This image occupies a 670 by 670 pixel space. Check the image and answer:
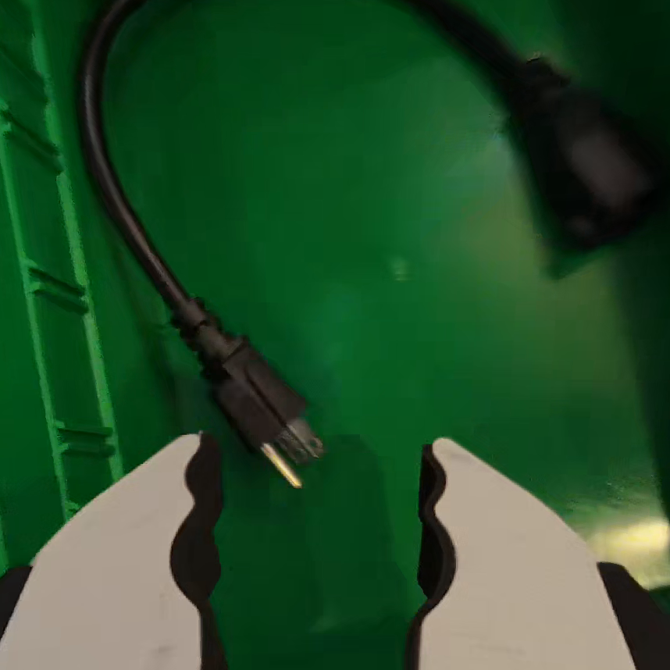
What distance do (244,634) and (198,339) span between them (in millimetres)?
111

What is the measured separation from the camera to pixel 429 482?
0.374 ft

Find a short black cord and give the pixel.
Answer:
[92, 82]

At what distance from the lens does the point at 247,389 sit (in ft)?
0.704

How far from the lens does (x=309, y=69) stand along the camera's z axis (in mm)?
270

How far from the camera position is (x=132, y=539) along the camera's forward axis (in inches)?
3.63

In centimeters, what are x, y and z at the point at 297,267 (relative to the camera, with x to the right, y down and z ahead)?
(-1.5, -2.3, 25.2)

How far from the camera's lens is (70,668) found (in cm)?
6.8

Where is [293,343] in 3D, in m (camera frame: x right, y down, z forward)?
(-0.016, 0.005, 0.245)

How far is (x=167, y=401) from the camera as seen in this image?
0.783 feet

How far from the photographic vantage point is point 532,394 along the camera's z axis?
0.741ft

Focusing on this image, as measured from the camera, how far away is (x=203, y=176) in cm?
26.7
